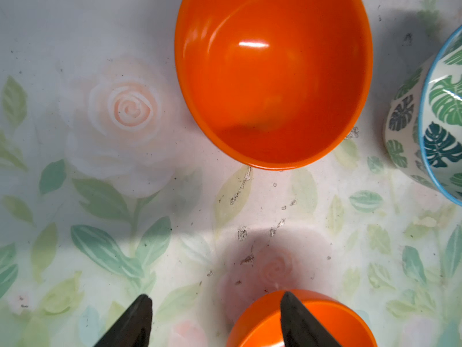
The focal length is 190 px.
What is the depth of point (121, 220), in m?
0.155
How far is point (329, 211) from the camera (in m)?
0.182
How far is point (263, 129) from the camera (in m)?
0.155
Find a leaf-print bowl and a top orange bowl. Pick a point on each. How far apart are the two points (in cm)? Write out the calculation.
Leaf-print bowl: at (441, 125), depth ~ 17.8 cm
Top orange bowl: at (274, 60), depth ~ 15.0 cm
Gap in the image plane ~ 16.6 cm
Depth gap = 17.8 - 15.0 = 2.8 cm
Straight-line distance = sqrt(gap in the image plane**2 + depth gap**2) = sqrt(16.6**2 + 2.8**2) = 16.8 cm
